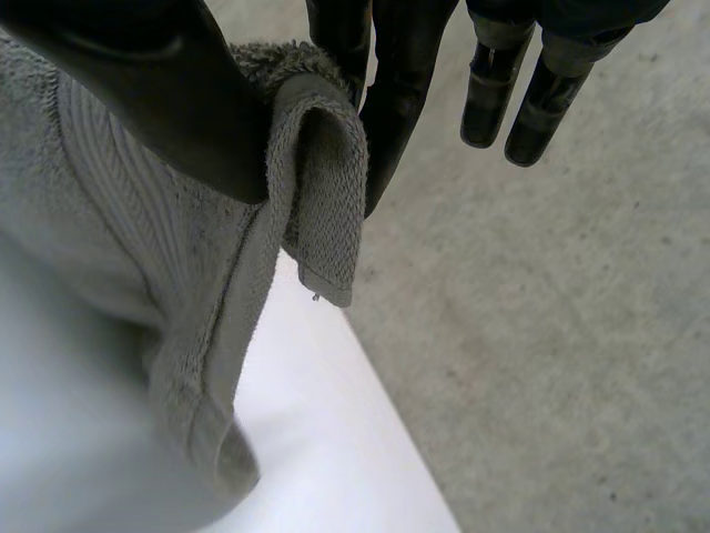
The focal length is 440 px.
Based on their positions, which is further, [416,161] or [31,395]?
[416,161]

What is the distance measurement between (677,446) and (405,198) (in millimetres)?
493

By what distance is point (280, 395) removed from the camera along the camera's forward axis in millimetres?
457

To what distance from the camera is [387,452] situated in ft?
1.924

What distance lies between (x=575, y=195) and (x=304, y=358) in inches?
17.09

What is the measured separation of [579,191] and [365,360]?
40.2cm

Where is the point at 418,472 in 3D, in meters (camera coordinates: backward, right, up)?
(-0.628, 0.097, -0.302)

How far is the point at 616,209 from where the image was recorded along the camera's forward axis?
58.9 centimetres

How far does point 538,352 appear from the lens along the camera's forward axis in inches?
24.12

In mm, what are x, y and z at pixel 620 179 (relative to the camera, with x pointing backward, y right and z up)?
(-590, 366, 114)

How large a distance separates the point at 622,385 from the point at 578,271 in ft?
0.520

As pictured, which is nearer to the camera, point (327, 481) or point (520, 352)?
point (327, 481)

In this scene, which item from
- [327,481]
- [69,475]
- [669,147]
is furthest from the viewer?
[669,147]

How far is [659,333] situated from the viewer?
1.826 ft

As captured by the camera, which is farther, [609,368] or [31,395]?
[609,368]

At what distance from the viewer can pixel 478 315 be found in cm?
65.1

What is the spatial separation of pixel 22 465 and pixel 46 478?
0.014 meters

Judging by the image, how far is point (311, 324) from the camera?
612 millimetres

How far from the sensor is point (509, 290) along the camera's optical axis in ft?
2.086

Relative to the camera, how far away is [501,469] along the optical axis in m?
0.618

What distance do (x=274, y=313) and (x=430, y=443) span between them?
325mm

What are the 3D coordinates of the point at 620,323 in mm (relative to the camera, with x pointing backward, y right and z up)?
(-575, 357, -80)

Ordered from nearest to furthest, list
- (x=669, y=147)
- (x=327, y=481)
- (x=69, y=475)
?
(x=69, y=475)
(x=327, y=481)
(x=669, y=147)
